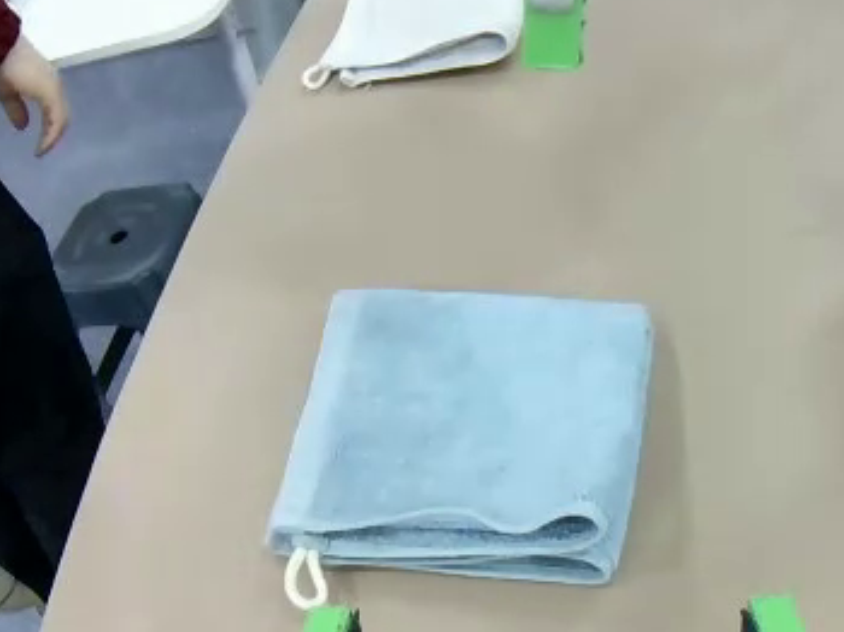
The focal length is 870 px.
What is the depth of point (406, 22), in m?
0.728
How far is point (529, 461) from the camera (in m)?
0.442
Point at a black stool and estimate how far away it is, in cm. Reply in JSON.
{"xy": [116, 252], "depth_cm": 134.0}
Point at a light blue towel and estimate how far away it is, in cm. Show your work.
Pixel: (466, 445)
Edges: (302, 419), (640, 447)
Span in the image = √((640 - 302)² + (447 - 419)²) = 339 px
Real span ≈ 17.8 cm
Distance = focal length × real span / span in the image = 870 × 17.8 / 339 = 45.7 cm
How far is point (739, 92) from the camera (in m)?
0.645
